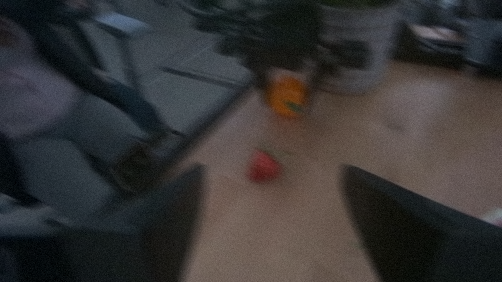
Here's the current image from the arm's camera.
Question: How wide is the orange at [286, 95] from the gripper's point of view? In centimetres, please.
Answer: Approximately 4.9 centimeters.

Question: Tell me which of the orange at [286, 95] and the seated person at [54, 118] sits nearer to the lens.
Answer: The orange is in front.

